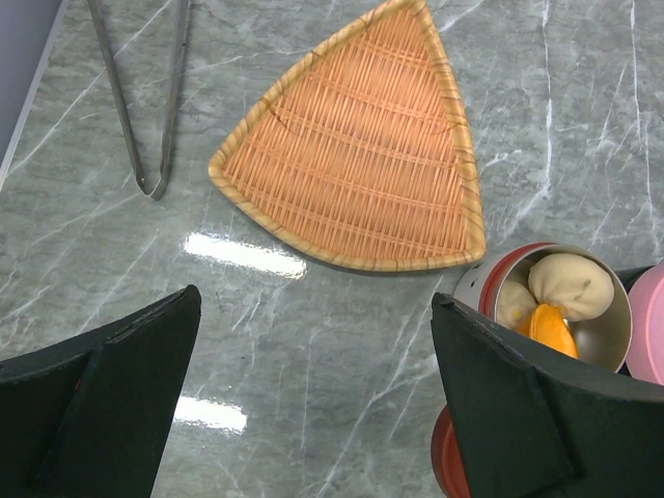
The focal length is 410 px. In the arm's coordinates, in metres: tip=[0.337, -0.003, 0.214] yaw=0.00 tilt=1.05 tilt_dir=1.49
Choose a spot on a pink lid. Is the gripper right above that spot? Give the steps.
Pink lid: at (646, 295)
Where the gripper would land: (292, 311)
Gap right in the picture ≈ 0.264 m
Gap up in the picture ≈ 0.013 m
Picture right, in the arm's axes = (cos(yaw), sin(yaw)) = (cos(0.00), sin(0.00)) = (1.000, 0.000)
Picture up, in the arm's axes = (-sin(yaw), cos(yaw)) = (0.000, 1.000)
Move = gap right · picture right + gap up · picture up = 0.264 · (1.000, 0.000) + 0.013 · (0.000, 1.000) = (0.264, 0.013) m
Target = tip + move = (0.337, -0.003) + (0.264, 0.013) = (0.601, 0.010) m
Distance to move = √(0.264² + 0.013²) = 0.264 m
Lined up (within 0.02 m)? 0.264 ≥ 0.02, so no
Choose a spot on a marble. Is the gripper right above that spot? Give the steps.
Marble: at (314, 394)
Where the gripper would land: (292, 311)
Gap right in the picture ≈ 0.020 m
Gap up in the picture ≈ -0.069 m
Picture right, in the arm's axes = (cos(yaw), sin(yaw)) = (cos(0.00), sin(0.00)) = (1.000, 0.000)
Picture up, in the arm's axes = (-sin(yaw), cos(yaw)) = (0.000, 1.000)
Move = gap right · picture right + gap up · picture up = 0.020 · (1.000, 0.000) + (-0.069) · (0.000, 1.000) = (0.020, -0.069) m
Target = tip + move = (0.337, -0.003) + (0.020, -0.069) = (0.357, -0.072) m
Distance to move = √(0.020² + (-0.069)²) = 0.072 m
Lined up (within 0.02 m)? 0.072 ≥ 0.02, so no
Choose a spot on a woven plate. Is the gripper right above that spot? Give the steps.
Woven plate: at (349, 161)
Where the gripper would land: (292, 311)
Gap right in the picture ≈ 0.046 m
Gap up in the picture ≈ 0.131 m
Picture right, in the arm's axes = (cos(yaw), sin(yaw)) = (cos(0.00), sin(0.00)) = (1.000, 0.000)
Picture up, in the arm's axes = (-sin(yaw), cos(yaw)) = (0.000, 1.000)
Move = gap right · picture right + gap up · picture up = 0.046 · (1.000, 0.000) + 0.131 · (0.000, 1.000) = (0.046, 0.131) m
Target = tip + move = (0.337, -0.003) + (0.046, 0.131) = (0.383, 0.128) m
Distance to move = √(0.046² + 0.131²) = 0.139 m
Lined up (within 0.02 m)? 0.139 ≥ 0.02, so no
